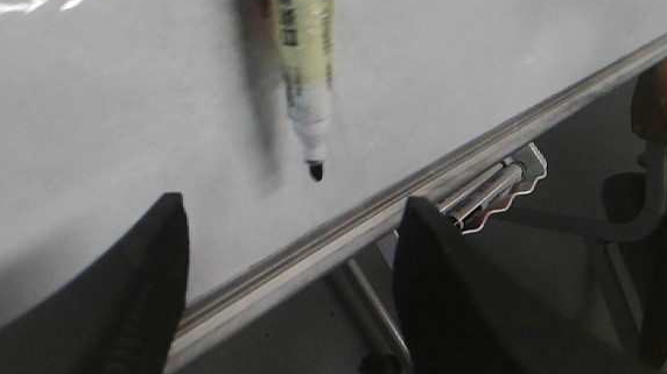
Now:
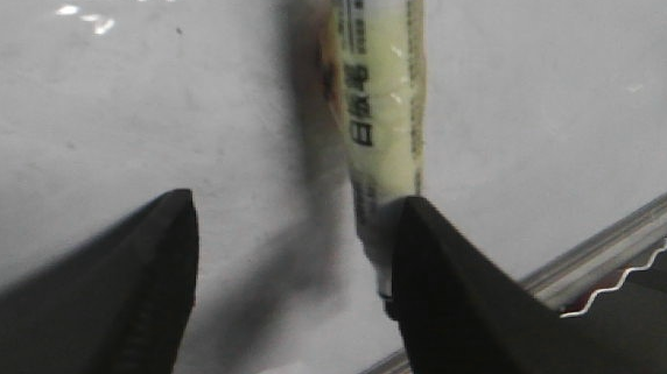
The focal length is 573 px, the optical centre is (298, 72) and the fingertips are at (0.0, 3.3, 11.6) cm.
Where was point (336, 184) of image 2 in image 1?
[273, 88]
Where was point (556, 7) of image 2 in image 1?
out of view
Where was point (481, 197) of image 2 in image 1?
[378, 105]
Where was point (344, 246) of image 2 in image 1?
[280, 137]
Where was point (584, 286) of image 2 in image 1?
[463, 179]
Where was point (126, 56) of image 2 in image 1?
out of view
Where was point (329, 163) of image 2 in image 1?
[267, 71]
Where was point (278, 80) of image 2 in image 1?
[228, 6]
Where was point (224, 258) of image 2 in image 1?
[194, 140]
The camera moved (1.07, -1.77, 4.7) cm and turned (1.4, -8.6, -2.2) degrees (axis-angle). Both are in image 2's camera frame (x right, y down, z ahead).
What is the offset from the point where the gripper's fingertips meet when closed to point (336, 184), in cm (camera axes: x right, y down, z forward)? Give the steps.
Match in image 1: (273, 88)
Lens distortion: small
With the camera's turn undone = (273, 88) rotated by (-1.4, 8.6, 2.2) degrees = (358, 103)
Shift in y = 103 - 184 = -81 px
Pixels from centre = 103 - 72 = 31 px
Depth = (focal length × move down - pixels from centre × move ahead) / shift = (573 × (-1.77) - 31 × 4.7) / (-81) = (-1014.21 - 145.7) / (-81) = -1159.91 / (-81) = 14.3 cm
Right of the camera = (x - centre x) × depth / focal length = (336 - 298) × 14.3 / 573 = 0.9 cm
Down from the camera = (y - centre y) × depth / focal length = (184 - 72) × 14.3 / 573 = 2.8 cm
Offset = (right, down, depth) - fingertips = (0.9, 2.8, 14.3) - (0.0, 3.3, 11.6) = (0.9, -0.5, 2.7) cm
Is that point where the fingertips would close? no
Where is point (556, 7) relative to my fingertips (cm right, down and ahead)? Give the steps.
Match in image 1: out of view, so can't triangulate
Estimated depth ≈ 17.6 cm
Right of the camera = (x - centre x) × depth / focal length = (556 - 298) × 17.6 / 573 = 7.9 cm
Down from the camera = (y - centre y) × depth / focal length = (7 - 72) × 17.6 / 573 = -2.0 cm
Offset = (right, down, depth) - fingertips = (7.9, -2.0, 17.6) - (0.0, 3.3, 11.6) = (7.9, -5.3, 6.0) cm
Is that point where the fingertips would close? no
